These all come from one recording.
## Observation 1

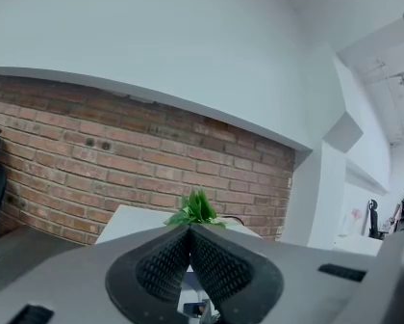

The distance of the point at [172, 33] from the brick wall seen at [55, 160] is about 0.725 m.
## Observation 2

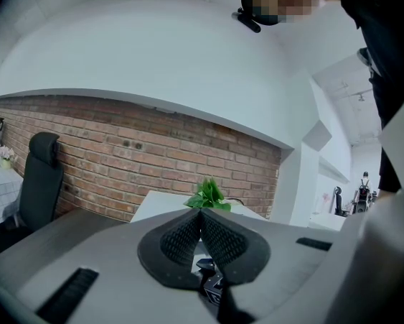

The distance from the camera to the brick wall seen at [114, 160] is 0.482 m.
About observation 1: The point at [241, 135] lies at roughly 0.727 m from the camera.
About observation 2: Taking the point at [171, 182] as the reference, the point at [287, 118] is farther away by 0.105 m.
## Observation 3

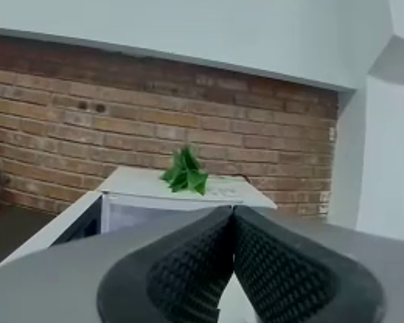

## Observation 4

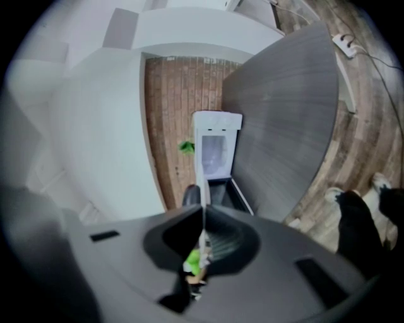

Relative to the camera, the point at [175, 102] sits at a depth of 0.707 m.
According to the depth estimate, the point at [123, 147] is 0.680 m from the camera.
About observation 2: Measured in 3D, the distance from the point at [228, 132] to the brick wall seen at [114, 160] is 0.687 m.
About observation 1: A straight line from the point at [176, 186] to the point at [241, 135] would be 0.412 m long.
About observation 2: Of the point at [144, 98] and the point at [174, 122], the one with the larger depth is the point at [174, 122].
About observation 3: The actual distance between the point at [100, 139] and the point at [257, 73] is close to 0.649 m.
